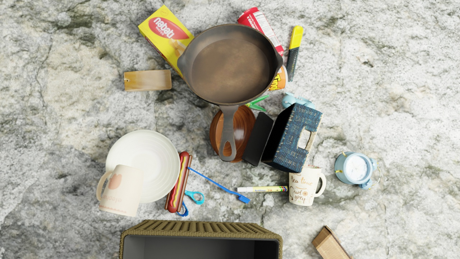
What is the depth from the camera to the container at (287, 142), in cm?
79.5
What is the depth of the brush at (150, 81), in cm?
84.2
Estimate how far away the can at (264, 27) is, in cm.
86.3
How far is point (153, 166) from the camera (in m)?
0.789
